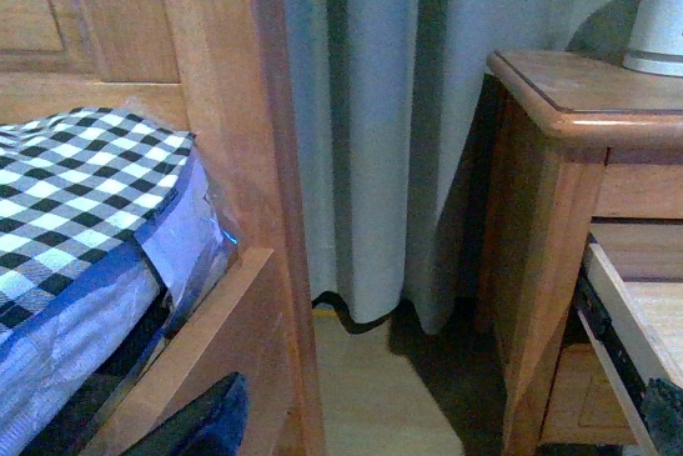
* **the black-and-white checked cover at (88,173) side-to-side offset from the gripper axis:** Left 18.3 centimetres
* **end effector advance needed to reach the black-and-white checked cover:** 19.6 centimetres
